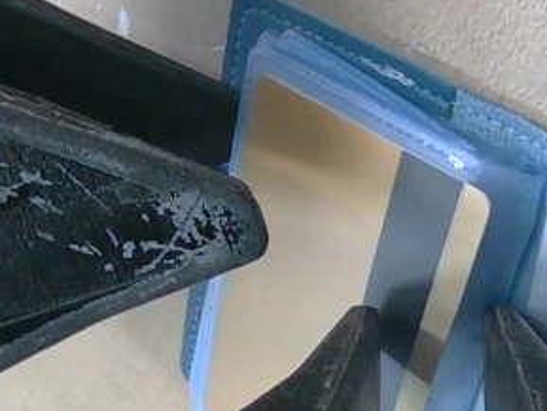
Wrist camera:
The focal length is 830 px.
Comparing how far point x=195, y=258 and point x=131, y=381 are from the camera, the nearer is point x=195, y=258.
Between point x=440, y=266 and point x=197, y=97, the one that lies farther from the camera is point x=197, y=97.
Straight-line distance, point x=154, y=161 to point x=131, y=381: 141 millimeters.
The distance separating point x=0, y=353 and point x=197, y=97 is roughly 63 millimeters.
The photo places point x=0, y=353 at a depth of 130 millimeters.
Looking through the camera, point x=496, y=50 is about 138 millimeters away.
